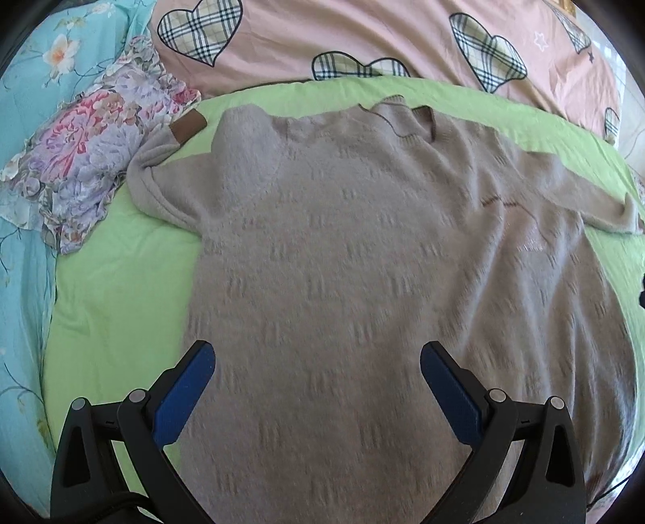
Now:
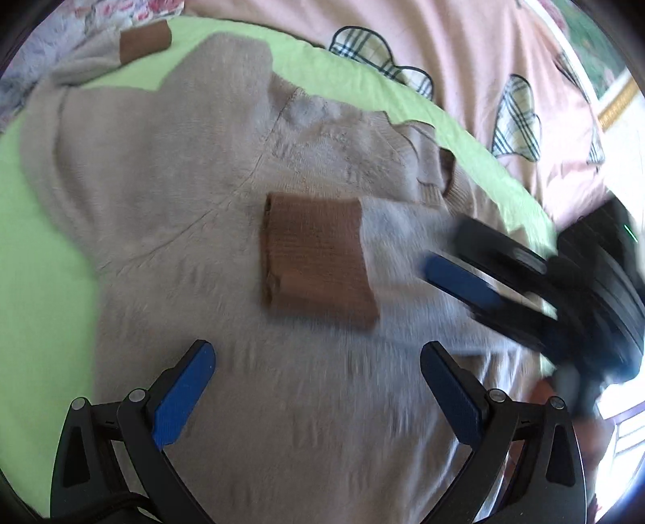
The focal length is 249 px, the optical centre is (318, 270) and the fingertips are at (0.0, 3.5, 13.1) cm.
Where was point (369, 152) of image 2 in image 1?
[349, 133]
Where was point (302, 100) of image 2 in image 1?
[294, 123]
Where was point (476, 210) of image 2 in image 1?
[466, 138]
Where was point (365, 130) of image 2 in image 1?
[343, 122]
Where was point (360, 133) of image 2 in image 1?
[340, 125]
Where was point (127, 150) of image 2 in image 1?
[207, 183]
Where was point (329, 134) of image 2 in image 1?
[321, 134]
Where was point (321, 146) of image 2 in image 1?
[317, 143]
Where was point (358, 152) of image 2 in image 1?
[342, 137]
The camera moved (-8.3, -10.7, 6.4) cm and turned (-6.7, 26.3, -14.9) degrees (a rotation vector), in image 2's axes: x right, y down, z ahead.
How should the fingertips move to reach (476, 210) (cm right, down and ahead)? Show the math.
In image 1: (466, 138)
Lens distortion: too large to triangulate
Estimated depth ~ 26.0 cm
Right of the camera ~ 19.8 cm
Down from the camera ~ -7.5 cm
Offset = (right, down, depth) - fingertips = (19.8, -7.5, 26.0) - (0.0, 3.5, 13.1) = (19.8, -11.0, 12.9) cm
If I closed now, would that point be between the fingertips? no
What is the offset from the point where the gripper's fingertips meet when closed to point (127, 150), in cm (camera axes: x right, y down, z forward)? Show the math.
In image 1: (207, 183)
Lens distortion: large, but it has little effect on this depth
Without the rotation = (207, 183) rotated by (6.7, -26.3, 14.9) degrees = (54, 46)
Shift in y = 46 - 150 = -104 px
Pixels from centre = 46 - 270 = -224 px
Depth = (focal length * move down - pixels from centre * move ahead) / shift = (249 * (-10.7) - (-224) * 6.4) / (-104) = (-2664.3 - (-1433.6)) / (-104) = -1230.7 / (-104) = 11.8 cm
Right of the camera ~ -13.1 cm
Down from the camera ~ -8.2 cm
Offset = (right, down, depth) - fingertips = (-13.1, -8.2, 11.8) - (0.0, 3.5, 13.1) = (-13.1, -11.7, -1.3) cm
If I closed now, would that point be between the fingertips? no
